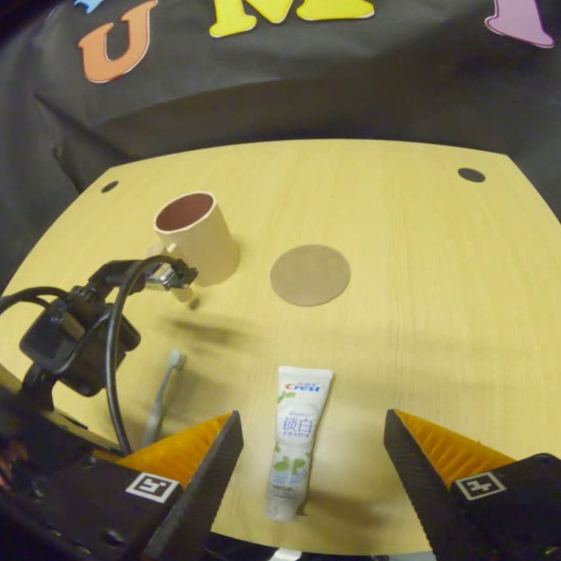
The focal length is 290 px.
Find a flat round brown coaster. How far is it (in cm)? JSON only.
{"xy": [310, 275], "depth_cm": 34.2}
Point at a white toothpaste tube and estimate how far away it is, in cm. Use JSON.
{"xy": [295, 442], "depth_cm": 20.3}
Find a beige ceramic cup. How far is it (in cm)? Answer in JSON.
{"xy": [197, 237], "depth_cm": 28.7}
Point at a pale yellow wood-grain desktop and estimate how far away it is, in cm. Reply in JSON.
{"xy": [461, 332], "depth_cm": 27.9}
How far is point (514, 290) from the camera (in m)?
0.305
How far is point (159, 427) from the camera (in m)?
0.232
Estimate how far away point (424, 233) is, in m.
0.374
